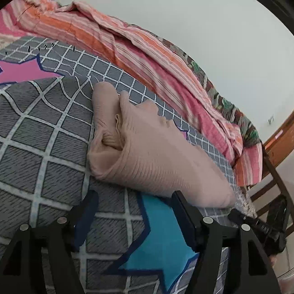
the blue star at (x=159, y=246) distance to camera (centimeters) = 12.0
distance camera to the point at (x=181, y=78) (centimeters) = 44.6
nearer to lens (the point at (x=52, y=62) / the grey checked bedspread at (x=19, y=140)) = grey checked bedspread at (x=19, y=140)
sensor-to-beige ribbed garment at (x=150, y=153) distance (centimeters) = 14.6
